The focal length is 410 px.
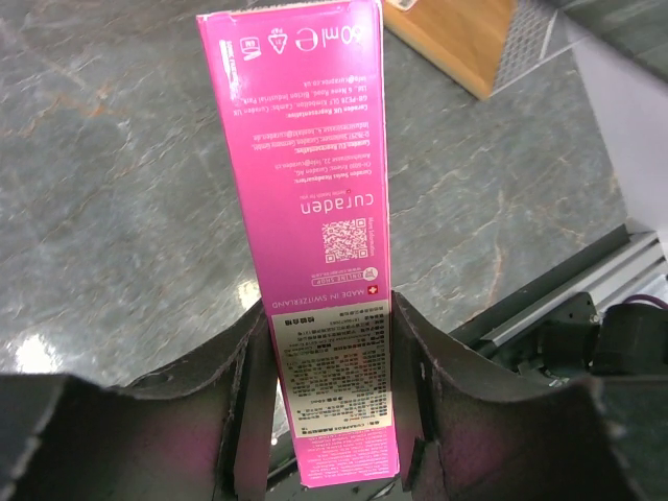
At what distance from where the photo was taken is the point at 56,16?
0.30 metres

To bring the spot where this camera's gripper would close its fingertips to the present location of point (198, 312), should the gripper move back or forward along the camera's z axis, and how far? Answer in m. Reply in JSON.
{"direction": "forward", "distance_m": 0.176}

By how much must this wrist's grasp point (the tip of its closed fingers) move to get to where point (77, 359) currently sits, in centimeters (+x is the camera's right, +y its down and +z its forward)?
(-18.4, 5.8, 13.7)

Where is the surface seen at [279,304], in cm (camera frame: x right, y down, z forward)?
(-1.7, 1.5, 11.4)

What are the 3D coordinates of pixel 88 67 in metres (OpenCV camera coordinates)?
(-0.193, -0.142, 0.310)

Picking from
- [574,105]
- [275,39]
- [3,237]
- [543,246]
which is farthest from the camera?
[574,105]

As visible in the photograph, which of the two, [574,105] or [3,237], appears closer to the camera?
[3,237]

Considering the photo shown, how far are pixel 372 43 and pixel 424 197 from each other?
360 mm

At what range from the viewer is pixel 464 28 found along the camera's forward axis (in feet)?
1.56

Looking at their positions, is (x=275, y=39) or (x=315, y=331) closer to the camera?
(x=275, y=39)

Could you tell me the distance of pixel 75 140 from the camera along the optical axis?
301 mm

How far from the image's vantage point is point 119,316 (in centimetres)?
30.1

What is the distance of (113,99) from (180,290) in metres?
0.16

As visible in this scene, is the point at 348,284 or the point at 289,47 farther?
the point at 348,284

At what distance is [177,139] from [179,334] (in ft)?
0.52

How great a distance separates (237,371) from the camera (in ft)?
0.26

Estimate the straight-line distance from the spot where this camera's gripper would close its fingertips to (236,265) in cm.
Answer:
21.1

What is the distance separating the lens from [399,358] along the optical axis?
8.7 centimetres

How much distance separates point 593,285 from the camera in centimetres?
54.2

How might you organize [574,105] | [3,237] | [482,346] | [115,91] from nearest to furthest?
[3,237] → [115,91] → [482,346] → [574,105]

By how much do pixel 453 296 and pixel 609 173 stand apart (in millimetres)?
351

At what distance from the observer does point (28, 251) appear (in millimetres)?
281

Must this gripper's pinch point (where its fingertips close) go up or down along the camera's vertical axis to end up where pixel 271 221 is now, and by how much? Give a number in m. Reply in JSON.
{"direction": "up", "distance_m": 0.026}

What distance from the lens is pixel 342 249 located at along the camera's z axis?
108 mm

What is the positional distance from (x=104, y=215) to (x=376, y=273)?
0.881 feet

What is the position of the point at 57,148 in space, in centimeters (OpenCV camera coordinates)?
(-20.6, -7.5, 29.6)

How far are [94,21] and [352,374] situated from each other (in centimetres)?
34.9
